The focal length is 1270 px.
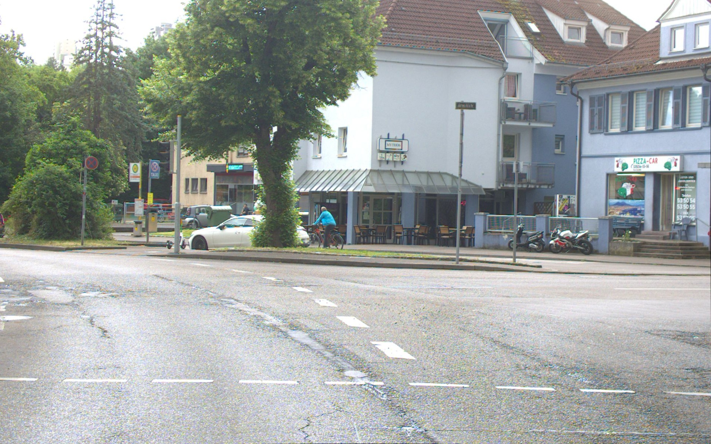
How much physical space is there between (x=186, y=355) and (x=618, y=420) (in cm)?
463

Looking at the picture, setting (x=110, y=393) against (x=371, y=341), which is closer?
(x=110, y=393)

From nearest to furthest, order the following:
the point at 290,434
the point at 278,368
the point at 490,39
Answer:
the point at 290,434
the point at 278,368
the point at 490,39

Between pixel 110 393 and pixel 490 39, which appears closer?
pixel 110 393

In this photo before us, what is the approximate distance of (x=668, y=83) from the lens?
5030 centimetres

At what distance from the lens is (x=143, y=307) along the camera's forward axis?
1781 centimetres

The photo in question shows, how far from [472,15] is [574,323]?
44607 mm

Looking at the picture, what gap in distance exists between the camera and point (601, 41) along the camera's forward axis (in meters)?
62.7

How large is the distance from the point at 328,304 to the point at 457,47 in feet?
131

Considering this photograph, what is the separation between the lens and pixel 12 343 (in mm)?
13191

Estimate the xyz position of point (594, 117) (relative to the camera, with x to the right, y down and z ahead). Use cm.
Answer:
(1040, -427, 5459)

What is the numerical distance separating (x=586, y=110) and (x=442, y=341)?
4890cm

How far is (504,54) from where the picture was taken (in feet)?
191

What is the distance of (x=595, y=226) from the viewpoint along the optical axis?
179 ft

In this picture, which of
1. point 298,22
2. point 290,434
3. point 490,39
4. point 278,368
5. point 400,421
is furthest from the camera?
point 490,39

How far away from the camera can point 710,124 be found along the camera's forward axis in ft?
159

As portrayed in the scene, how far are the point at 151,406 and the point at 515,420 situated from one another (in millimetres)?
2642

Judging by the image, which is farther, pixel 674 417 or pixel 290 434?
pixel 674 417

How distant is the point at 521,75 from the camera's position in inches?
2377

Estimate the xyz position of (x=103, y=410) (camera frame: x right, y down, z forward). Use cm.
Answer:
(-179, 138, 910)

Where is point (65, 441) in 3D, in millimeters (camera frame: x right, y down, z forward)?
(-1776, 1377, 7844)

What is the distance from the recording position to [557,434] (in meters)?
8.56

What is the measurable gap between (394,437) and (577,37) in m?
55.8
